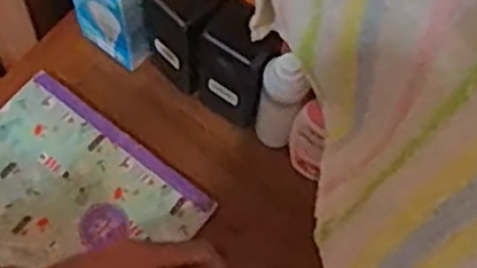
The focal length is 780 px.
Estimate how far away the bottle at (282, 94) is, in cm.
66.9
